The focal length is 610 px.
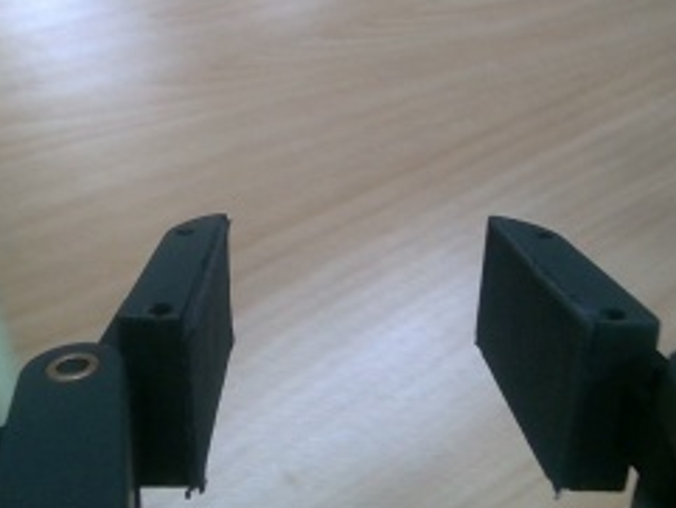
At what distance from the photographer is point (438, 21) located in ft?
1.13

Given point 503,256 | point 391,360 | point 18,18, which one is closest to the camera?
point 503,256

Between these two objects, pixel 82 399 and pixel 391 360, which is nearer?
pixel 82 399

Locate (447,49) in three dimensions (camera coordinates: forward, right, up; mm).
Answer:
(327, 58, 110)

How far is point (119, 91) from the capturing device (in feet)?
0.89

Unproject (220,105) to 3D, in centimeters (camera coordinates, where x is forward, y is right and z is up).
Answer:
(27.4, -5.4, 6.8)

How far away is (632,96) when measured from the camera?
0.32m

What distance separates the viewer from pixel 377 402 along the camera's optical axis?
0.19 metres

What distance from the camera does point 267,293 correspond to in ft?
0.70

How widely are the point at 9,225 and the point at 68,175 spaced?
0.03 m

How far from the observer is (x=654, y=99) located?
12.69 inches

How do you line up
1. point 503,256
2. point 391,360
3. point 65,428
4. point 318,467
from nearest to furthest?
point 65,428 → point 503,256 → point 318,467 → point 391,360

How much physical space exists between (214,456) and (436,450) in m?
0.07

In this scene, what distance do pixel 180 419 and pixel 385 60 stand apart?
0.27m

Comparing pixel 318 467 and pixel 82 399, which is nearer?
pixel 82 399

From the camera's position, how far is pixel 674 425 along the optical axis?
0.07m

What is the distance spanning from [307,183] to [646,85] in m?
0.20

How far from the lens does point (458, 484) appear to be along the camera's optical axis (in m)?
0.18

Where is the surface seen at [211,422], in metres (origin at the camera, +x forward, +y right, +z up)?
(0.087, -0.018, -0.024)

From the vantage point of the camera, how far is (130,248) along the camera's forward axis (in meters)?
0.22

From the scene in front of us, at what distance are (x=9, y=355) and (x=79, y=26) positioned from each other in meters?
0.19

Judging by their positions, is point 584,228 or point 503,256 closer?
point 503,256
